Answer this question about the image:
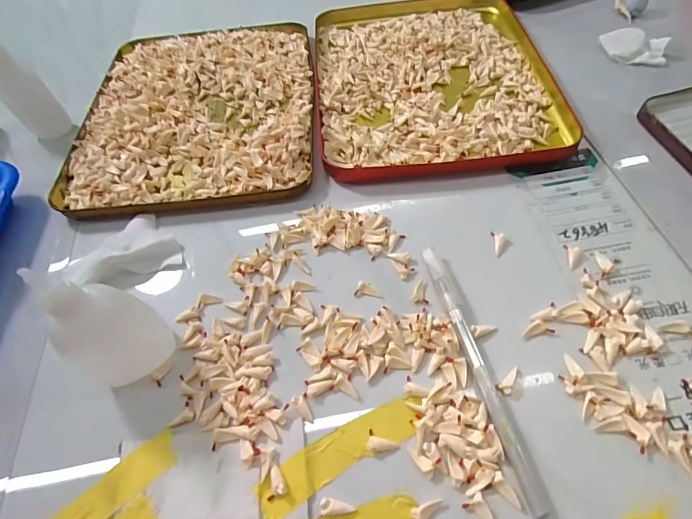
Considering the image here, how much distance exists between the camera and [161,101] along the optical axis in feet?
1.183

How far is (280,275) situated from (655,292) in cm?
23.1

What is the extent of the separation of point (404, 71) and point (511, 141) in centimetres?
12.7

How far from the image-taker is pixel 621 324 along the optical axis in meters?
0.221

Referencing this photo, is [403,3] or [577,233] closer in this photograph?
[577,233]

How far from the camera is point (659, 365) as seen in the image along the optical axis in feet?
0.697

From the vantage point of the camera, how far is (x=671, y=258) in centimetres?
24.6

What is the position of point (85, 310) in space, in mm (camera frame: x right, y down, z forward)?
(-125, 24, 190)

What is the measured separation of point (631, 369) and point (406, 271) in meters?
0.134

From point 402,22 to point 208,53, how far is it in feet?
0.663

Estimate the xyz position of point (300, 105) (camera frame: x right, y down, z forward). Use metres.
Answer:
(-0.040, -0.136, 0.347)

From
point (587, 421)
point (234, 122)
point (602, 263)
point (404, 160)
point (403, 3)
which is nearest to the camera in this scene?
point (587, 421)

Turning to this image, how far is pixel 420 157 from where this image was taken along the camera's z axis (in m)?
0.303

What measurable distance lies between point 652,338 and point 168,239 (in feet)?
0.998

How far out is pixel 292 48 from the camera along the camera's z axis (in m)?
0.392

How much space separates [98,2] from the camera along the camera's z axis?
527mm

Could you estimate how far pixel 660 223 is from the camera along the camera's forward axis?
10.26 inches

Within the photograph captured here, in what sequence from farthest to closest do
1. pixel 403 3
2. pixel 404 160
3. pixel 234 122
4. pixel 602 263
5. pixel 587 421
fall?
pixel 403 3
pixel 234 122
pixel 404 160
pixel 602 263
pixel 587 421

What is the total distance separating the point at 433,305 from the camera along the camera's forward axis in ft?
0.791

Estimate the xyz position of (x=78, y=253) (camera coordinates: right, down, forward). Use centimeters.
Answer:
(-19.1, -0.4, 28.2)

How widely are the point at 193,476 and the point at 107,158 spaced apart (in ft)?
0.809

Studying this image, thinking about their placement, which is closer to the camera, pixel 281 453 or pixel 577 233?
pixel 281 453
